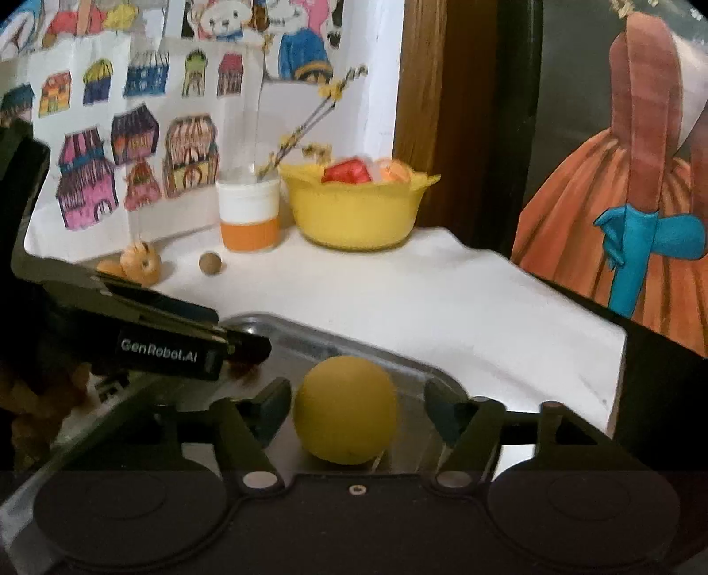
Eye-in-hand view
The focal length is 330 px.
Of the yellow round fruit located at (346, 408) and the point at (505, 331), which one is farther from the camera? The point at (505, 331)
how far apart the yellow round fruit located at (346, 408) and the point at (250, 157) 392 mm
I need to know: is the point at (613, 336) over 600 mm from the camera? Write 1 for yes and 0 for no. 0
